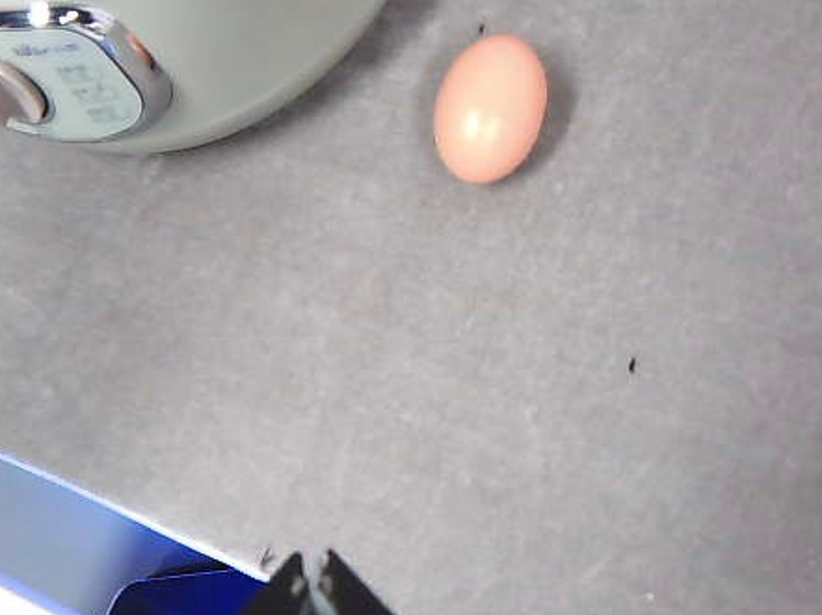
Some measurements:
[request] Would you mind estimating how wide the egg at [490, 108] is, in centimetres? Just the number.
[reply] 4.2
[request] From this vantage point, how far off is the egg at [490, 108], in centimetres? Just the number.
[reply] 32.1
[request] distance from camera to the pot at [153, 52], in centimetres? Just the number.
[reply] 31.1
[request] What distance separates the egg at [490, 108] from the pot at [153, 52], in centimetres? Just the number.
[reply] 12.8
